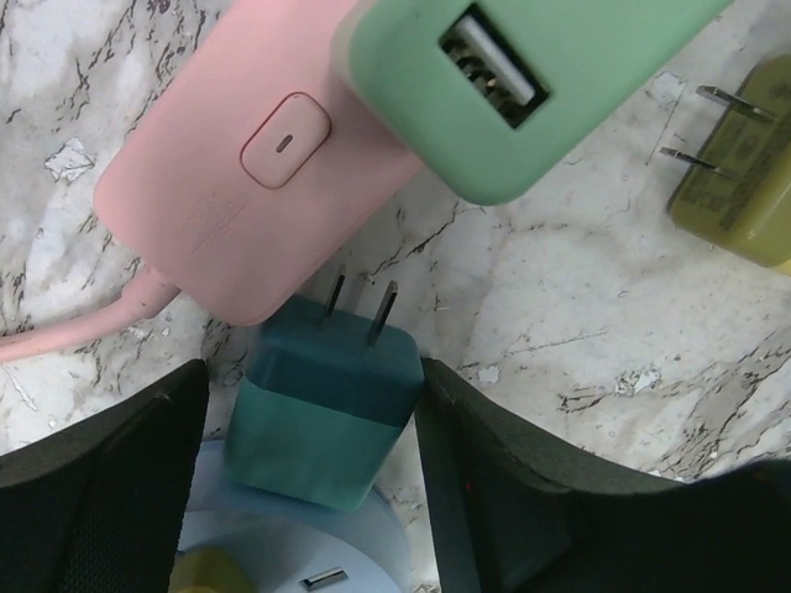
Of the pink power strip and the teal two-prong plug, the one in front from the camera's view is the pink power strip.
